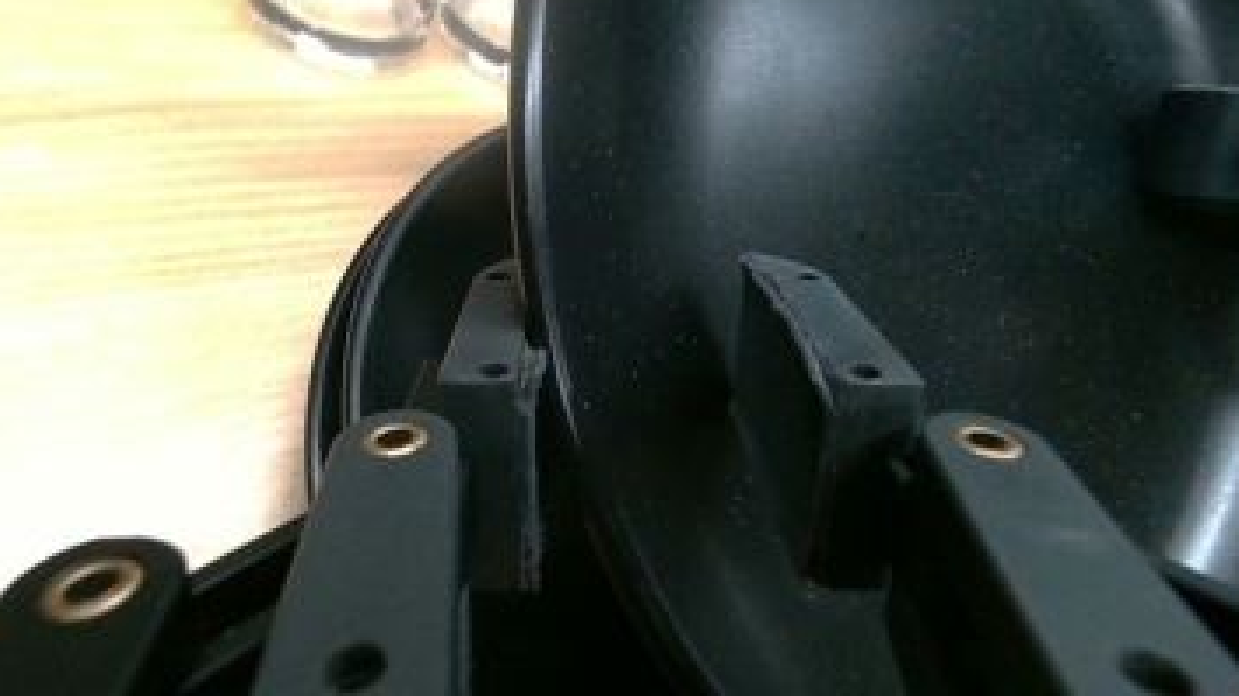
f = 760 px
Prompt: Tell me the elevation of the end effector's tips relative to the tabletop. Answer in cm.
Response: 5.9 centimetres.

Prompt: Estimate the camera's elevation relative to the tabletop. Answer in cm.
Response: 13.3 centimetres.

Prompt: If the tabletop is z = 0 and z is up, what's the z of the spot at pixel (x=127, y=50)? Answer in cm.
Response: 0.0 centimetres.

